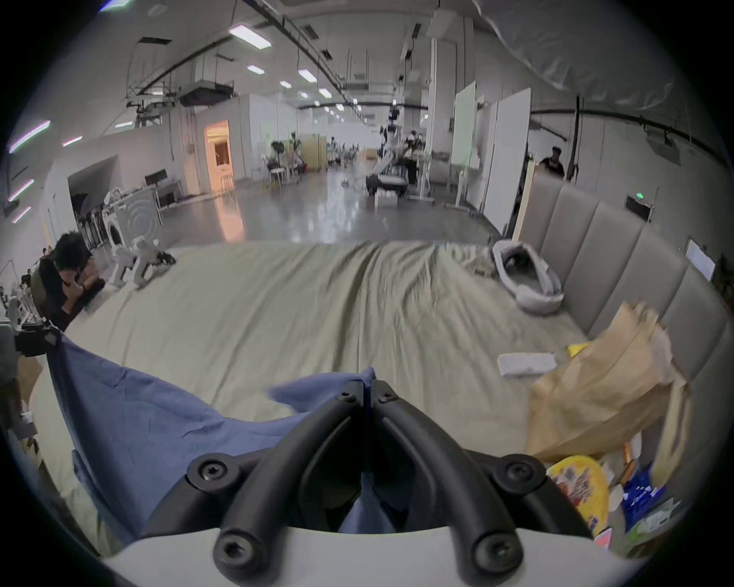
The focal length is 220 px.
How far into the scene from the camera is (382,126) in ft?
9.32

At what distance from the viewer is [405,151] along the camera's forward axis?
3081mm

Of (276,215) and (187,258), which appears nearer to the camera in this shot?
(187,258)

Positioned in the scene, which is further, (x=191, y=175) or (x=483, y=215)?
(x=191, y=175)

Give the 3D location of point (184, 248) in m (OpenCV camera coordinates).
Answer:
(-0.876, -0.221, 0.790)

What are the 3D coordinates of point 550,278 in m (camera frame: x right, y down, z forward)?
(0.538, -0.046, 0.489)

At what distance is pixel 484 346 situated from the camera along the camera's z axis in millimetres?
398

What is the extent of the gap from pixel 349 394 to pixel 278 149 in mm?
6313

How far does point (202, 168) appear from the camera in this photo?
4703 mm

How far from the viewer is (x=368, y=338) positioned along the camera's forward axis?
421 millimetres

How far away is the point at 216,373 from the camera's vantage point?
0.33 meters

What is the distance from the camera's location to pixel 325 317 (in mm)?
465

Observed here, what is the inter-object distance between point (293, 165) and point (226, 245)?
553.1 centimetres

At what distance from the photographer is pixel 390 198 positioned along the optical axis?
292.9 centimetres

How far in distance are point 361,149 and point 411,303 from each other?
6428mm

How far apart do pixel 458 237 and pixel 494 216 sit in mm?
779

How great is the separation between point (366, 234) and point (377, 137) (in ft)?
15.86

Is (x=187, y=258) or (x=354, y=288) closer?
(x=354, y=288)

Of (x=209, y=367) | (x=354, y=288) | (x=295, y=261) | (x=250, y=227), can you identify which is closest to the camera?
(x=209, y=367)

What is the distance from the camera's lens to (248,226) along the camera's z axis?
2590 millimetres

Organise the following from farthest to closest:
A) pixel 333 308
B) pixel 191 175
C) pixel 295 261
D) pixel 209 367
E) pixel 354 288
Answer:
pixel 191 175 > pixel 295 261 > pixel 354 288 > pixel 333 308 > pixel 209 367

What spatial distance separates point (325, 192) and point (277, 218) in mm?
1518

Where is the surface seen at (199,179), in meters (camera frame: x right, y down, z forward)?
(-5.241, -3.588, 4.872)
